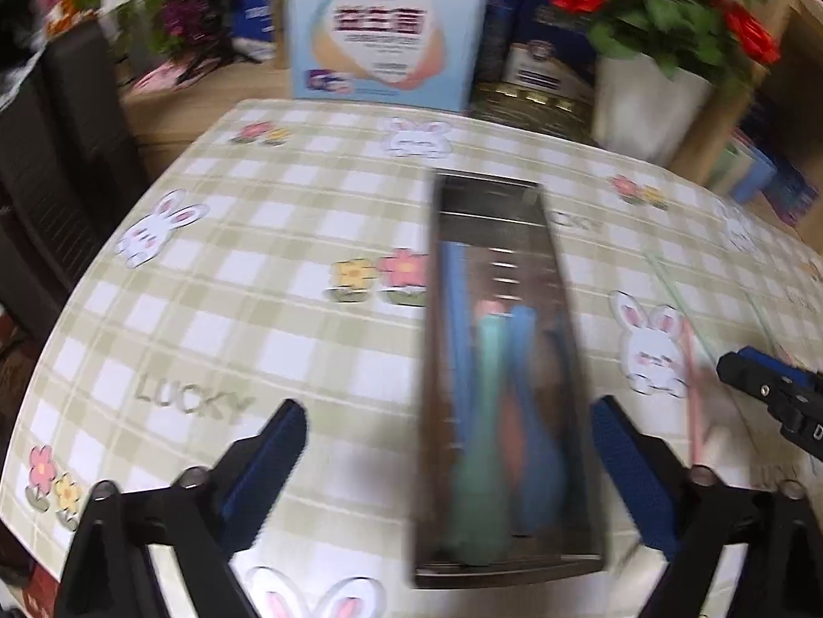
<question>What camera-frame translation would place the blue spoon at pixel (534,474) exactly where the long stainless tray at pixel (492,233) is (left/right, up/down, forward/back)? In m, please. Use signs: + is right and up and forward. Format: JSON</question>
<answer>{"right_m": -0.009, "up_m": 0.151, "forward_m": 0.133}</answer>
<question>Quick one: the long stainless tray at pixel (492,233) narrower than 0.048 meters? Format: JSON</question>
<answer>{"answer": false}</answer>
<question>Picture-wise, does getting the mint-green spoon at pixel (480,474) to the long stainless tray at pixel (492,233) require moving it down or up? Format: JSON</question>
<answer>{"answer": "up"}</answer>
